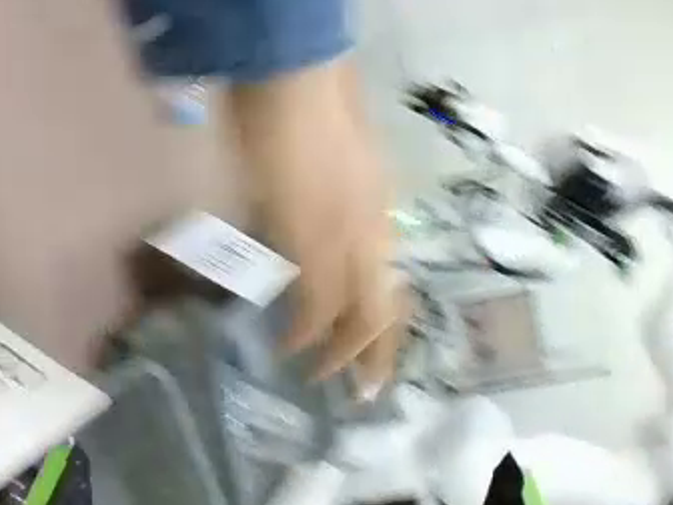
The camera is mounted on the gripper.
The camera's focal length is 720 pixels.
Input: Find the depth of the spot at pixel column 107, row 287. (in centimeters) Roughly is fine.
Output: About 58 cm.
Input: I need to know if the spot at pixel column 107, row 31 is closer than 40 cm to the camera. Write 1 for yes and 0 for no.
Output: 0
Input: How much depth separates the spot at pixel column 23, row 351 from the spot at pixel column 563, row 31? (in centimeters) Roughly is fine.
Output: About 225 cm.
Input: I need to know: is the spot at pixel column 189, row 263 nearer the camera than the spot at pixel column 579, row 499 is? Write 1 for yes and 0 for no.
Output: 1
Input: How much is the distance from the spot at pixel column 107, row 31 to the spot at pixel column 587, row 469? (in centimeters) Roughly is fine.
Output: About 83 cm.
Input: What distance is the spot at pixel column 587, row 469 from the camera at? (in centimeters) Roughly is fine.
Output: About 95 cm.
